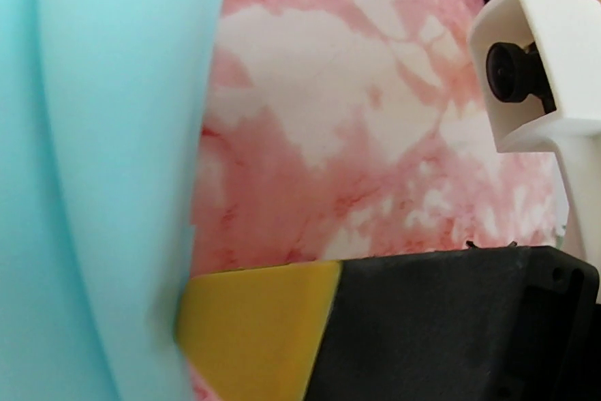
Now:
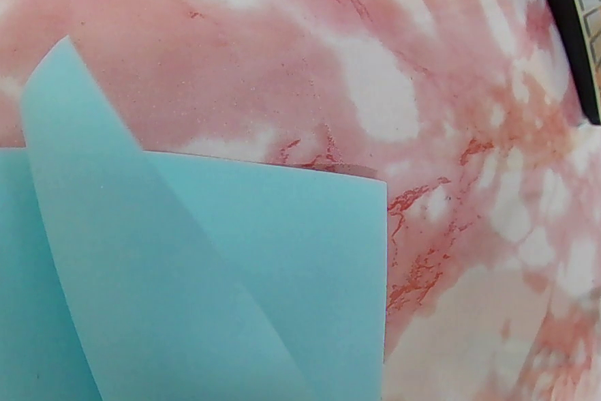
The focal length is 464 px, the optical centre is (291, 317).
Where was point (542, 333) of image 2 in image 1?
[429, 144]
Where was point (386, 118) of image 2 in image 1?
out of view
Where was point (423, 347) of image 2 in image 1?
[266, 34]
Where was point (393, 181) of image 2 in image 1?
out of view
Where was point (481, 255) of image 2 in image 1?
[339, 12]
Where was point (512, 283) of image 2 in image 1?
[382, 63]
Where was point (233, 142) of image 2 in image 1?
out of view
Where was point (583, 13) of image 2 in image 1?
out of view
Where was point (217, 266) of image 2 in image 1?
out of view
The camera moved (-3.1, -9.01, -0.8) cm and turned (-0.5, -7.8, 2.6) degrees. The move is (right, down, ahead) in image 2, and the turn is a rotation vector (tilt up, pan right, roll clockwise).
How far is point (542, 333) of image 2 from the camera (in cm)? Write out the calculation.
In image 1: (429, 144)
Lens distortion: too large to triangulate
Estimated depth ≈ 18.8 cm
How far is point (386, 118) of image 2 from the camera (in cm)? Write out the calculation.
In image 1: out of view, so can't triangulate
Estimated depth ≈ 10.2 cm
